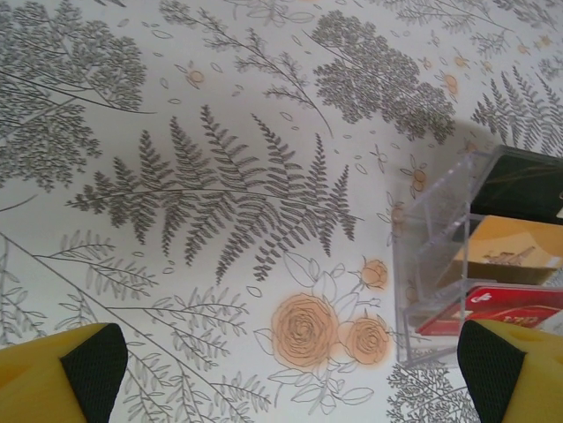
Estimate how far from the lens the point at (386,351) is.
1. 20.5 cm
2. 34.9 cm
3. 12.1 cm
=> 1.
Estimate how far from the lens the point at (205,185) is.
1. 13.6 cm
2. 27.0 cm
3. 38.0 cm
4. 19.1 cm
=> 4.
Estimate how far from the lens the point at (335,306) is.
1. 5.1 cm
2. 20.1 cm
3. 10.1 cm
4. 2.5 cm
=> 2.
